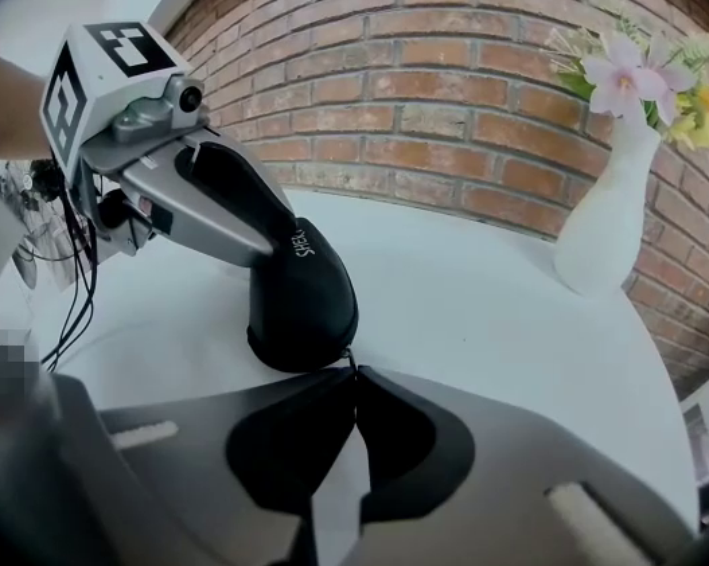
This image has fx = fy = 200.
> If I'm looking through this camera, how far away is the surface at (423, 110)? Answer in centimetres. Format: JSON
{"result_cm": 25.9}
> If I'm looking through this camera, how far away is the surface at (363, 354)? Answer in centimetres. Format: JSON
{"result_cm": 14.0}
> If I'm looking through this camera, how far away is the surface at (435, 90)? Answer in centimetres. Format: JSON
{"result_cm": 23.1}
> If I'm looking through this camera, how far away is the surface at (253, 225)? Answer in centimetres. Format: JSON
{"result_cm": 11.4}
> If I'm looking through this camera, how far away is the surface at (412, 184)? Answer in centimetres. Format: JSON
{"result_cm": 34.4}
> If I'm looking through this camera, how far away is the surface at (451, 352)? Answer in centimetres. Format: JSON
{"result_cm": 13.7}
